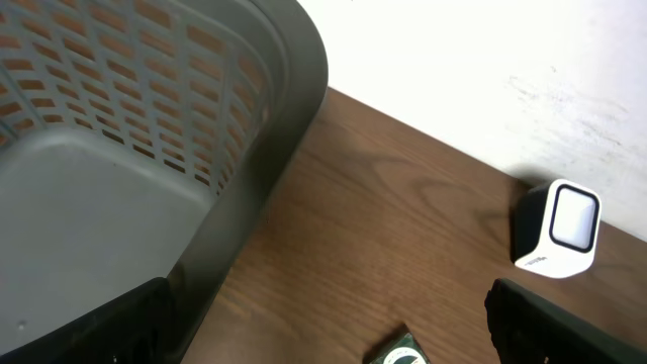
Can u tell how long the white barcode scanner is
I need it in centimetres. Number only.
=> 14.5
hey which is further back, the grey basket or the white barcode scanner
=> white barcode scanner
